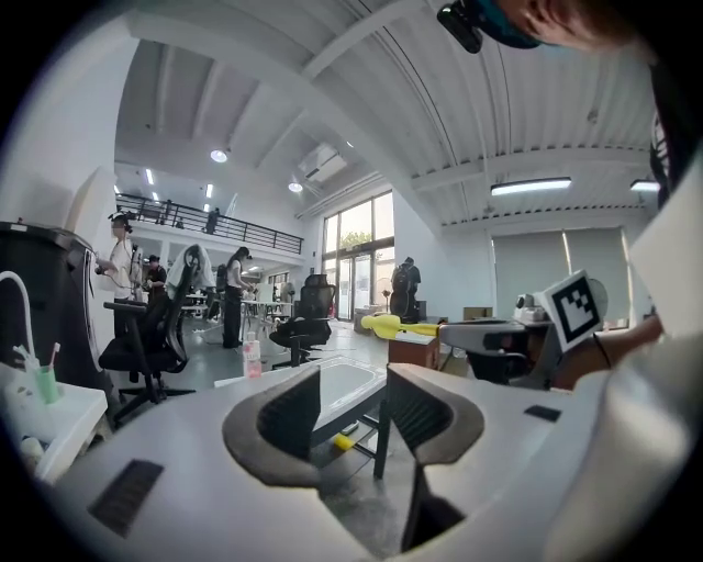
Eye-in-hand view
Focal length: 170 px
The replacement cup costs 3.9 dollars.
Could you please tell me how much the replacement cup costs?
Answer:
The replacement cup costs 3.9 dollars.
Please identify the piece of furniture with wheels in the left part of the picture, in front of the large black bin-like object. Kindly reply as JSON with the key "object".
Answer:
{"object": "black office chair"}
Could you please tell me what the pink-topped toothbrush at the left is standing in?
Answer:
A green cup
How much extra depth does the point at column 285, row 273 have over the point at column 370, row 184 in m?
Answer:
2.7
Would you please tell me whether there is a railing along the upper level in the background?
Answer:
Yes, there is a dark railing along the upper level.
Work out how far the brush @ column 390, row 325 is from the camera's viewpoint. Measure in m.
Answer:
0.2
